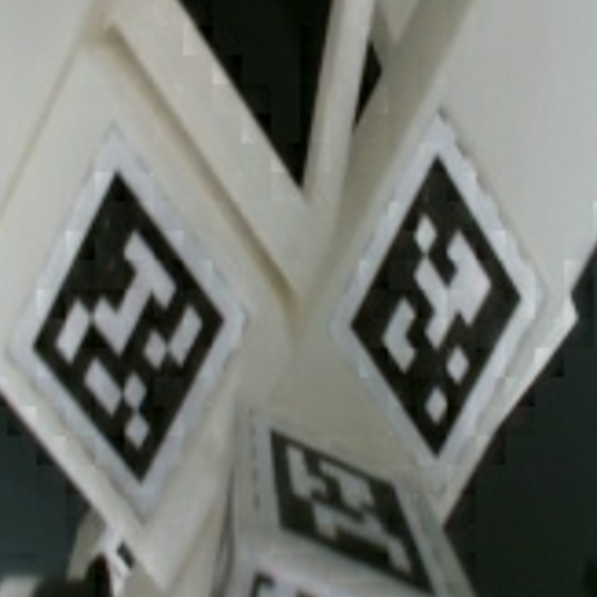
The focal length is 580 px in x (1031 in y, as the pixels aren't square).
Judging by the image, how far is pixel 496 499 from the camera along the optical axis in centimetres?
20.6

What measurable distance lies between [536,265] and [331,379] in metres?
0.038

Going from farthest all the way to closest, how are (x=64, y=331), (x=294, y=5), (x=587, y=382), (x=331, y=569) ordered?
1. (x=587, y=382)
2. (x=294, y=5)
3. (x=64, y=331)
4. (x=331, y=569)

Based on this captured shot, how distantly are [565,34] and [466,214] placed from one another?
0.077ft

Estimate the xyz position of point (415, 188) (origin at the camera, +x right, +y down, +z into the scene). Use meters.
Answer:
(0.020, -0.010, 0.097)

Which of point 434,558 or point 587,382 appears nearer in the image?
point 434,558

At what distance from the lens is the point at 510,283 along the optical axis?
0.101 meters

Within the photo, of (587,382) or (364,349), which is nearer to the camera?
(364,349)

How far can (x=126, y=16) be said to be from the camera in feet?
0.312

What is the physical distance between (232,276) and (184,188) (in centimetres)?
1.1

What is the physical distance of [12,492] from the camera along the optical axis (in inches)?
7.47

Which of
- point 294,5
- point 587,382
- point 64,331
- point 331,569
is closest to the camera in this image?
point 331,569

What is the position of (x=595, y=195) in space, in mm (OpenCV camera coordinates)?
(52, -10, 101)

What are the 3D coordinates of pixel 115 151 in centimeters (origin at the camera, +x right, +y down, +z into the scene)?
(-2.9, -1.3, 9.3)

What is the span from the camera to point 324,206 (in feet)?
0.343

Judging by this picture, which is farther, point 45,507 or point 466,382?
point 45,507

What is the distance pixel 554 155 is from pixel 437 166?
2.1 centimetres

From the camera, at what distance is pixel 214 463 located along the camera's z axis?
101 mm

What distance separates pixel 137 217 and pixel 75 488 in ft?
0.385

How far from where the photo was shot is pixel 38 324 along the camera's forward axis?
9.5 centimetres

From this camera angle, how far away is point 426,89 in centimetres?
9.6

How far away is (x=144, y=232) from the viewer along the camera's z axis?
0.095 metres
